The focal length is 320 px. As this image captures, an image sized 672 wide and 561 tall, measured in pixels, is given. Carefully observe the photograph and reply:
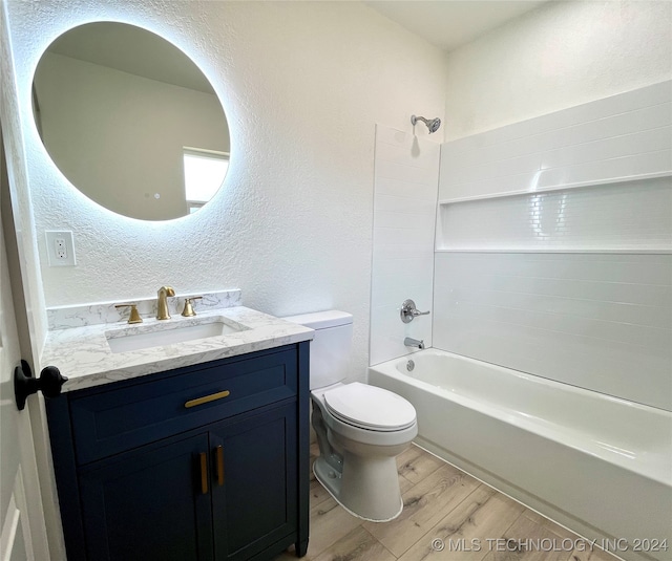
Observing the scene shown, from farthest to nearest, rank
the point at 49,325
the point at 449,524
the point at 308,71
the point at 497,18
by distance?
the point at 497,18
the point at 308,71
the point at 449,524
the point at 49,325

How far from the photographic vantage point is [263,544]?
1.11 meters

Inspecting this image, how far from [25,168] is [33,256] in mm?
303

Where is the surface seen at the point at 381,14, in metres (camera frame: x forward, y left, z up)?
(1.95, -0.28, 1.62)

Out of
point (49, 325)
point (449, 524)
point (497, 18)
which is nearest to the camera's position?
point (49, 325)

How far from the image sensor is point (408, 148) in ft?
7.25

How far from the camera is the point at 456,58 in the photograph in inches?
92.4

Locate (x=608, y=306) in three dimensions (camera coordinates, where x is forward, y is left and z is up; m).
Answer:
(1.73, -1.47, -0.14)

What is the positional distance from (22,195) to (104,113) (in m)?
0.49

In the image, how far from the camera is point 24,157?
3.44 feet

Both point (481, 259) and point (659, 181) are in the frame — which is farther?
point (481, 259)

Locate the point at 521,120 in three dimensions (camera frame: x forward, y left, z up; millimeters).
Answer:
(2045, -1182, 1025)

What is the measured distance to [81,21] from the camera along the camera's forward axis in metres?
1.13

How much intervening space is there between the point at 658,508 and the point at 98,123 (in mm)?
2536

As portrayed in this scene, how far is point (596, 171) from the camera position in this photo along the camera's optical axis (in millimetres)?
1729

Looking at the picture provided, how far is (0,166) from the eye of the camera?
472mm

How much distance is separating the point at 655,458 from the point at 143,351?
2297 millimetres

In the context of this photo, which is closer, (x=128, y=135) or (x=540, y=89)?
(x=128, y=135)

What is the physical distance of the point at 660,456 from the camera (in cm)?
156

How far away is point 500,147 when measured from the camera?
2.10m

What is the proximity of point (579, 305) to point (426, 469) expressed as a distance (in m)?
1.26

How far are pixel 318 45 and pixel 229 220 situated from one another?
1.08 m

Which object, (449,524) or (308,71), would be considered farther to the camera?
(308,71)
